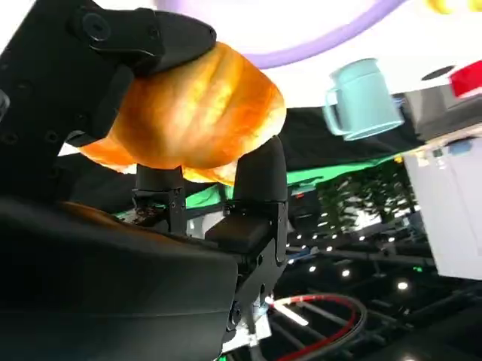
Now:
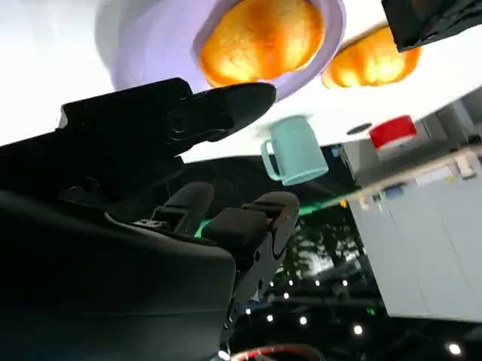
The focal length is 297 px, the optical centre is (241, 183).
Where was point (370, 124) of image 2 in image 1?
[453, 67]
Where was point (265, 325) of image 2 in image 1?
[307, 275]
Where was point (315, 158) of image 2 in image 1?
[385, 110]
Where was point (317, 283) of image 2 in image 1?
[362, 239]
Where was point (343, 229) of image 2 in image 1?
[393, 186]
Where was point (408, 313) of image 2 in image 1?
[462, 274]
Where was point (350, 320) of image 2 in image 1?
[395, 275]
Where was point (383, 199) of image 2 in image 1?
[446, 154]
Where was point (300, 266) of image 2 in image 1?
[345, 221]
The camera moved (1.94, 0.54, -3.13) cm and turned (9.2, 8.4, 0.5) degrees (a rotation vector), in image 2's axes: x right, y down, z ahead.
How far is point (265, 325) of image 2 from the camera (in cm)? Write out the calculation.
Match in image 1: (307, 275)
Lens distortion: small
With the camera's turn undone = (307, 275) rotated by (-9.2, -8.4, -0.5) degrees = (266, 327)
Shift in y = 327 - 325 = 2 px, too small to triangulate
Estimated depth ≈ 463.8 cm
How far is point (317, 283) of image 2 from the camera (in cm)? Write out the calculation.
Match in image 1: (362, 239)
Lens distortion: small
With the camera's turn undone = (362, 239) rotated by (-9.2, -8.4, -0.5) degrees = (318, 286)
Shift in y = 286 - 283 = 3 px, too small to triangulate
Estimated depth ≈ 458.6 cm
